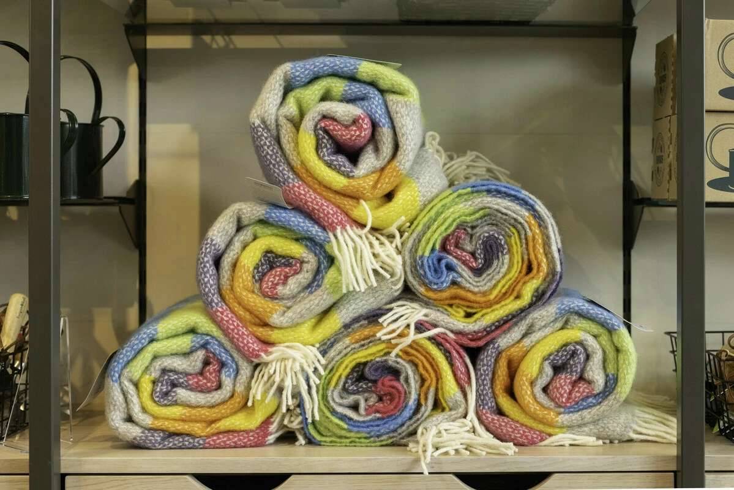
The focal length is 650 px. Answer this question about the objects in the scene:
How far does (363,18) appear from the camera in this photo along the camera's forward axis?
1.13 m

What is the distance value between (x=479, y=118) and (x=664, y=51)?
313mm

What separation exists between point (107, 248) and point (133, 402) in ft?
1.33

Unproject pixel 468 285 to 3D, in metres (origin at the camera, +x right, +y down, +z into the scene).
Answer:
(0.14, 0.06, 0.89)

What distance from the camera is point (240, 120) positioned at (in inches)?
46.3

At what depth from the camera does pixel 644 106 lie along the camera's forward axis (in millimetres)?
1156

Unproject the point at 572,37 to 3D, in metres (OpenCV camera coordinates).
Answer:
(0.37, -0.37, 1.16)

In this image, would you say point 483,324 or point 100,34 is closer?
point 483,324

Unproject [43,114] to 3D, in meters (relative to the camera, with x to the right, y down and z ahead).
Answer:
(-0.40, -0.16, 0.81)

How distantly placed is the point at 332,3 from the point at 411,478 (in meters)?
0.73

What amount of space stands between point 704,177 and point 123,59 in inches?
37.4

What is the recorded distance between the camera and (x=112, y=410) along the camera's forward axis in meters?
0.86

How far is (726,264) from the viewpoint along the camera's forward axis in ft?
3.83

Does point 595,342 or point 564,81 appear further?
point 564,81

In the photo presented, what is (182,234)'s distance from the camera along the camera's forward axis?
1178mm

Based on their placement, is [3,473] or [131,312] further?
[131,312]

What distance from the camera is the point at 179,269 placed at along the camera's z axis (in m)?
1.18

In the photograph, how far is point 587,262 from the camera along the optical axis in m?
1.18

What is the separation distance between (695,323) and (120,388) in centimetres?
75

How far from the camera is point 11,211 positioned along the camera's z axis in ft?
3.83

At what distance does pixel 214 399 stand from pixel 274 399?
80 millimetres
